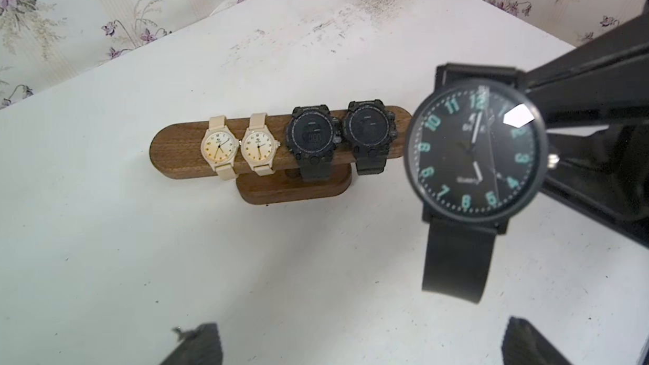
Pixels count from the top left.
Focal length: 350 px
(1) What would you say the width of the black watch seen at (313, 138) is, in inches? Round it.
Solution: approximately 2 in
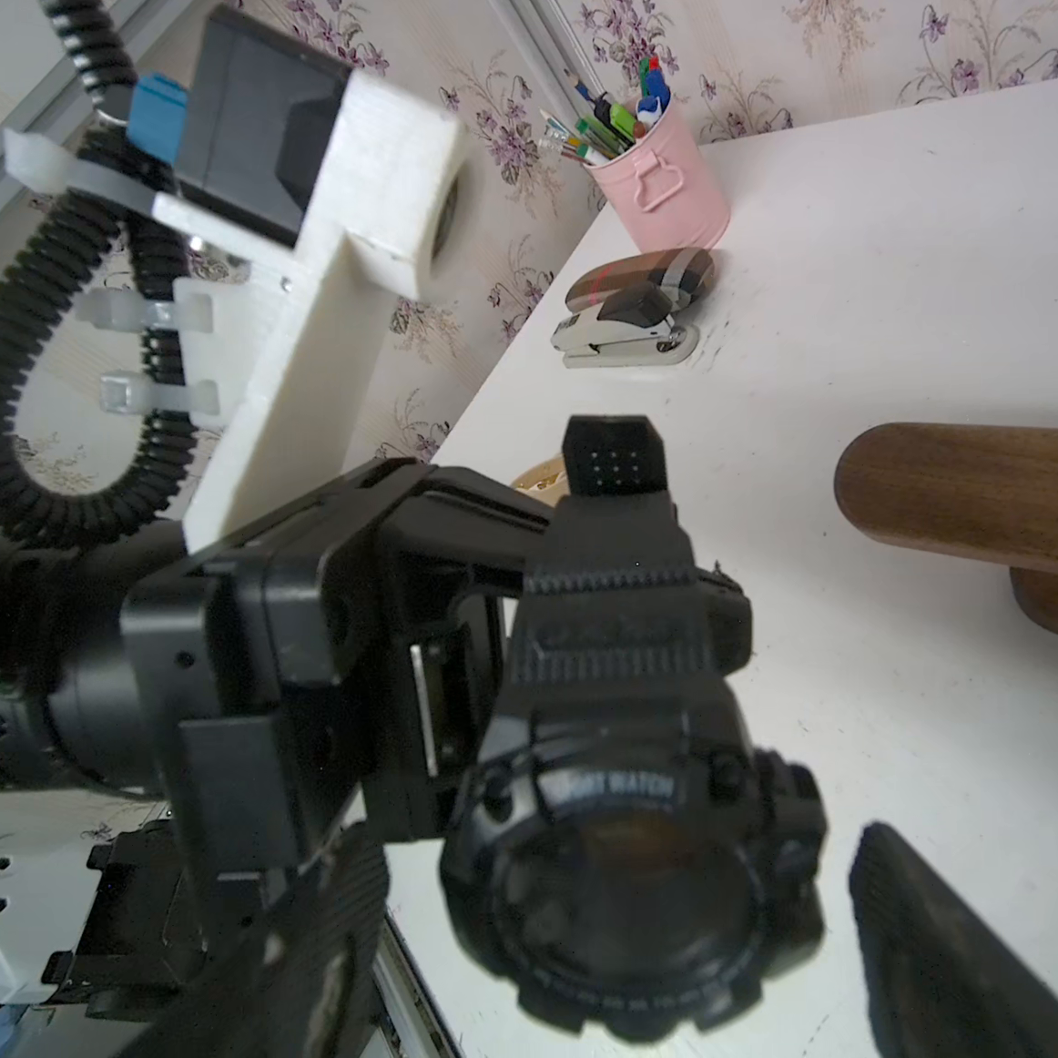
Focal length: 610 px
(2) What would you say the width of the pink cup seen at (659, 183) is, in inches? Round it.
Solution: approximately 3 in
